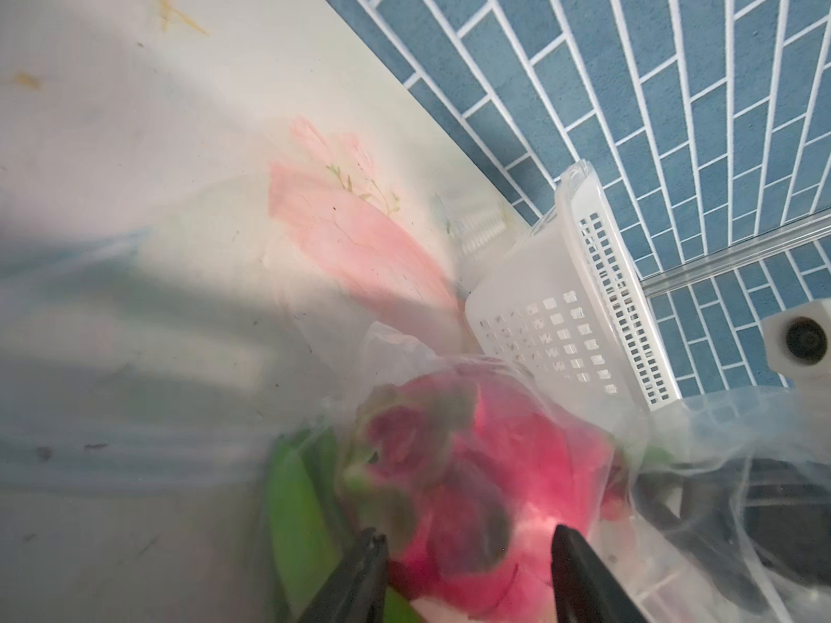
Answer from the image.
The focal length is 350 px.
what's the forward distance to the white perforated basket at column 557, row 312 from the fingertips along the tool axis
(Unit: cm)
Answer:
14.0 cm
lateral delta fingertips to the white perforated basket at column 557, row 312
(Unit: cm)
Answer:
Right: 5.6 cm
